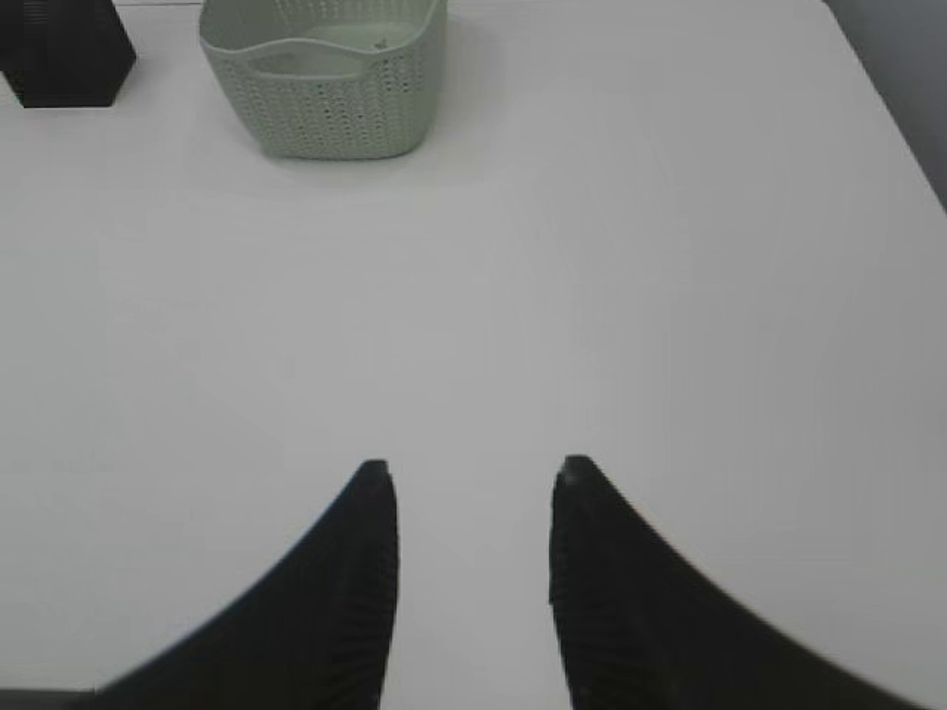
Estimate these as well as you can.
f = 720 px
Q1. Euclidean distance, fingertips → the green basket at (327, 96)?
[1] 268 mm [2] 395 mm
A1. [2]

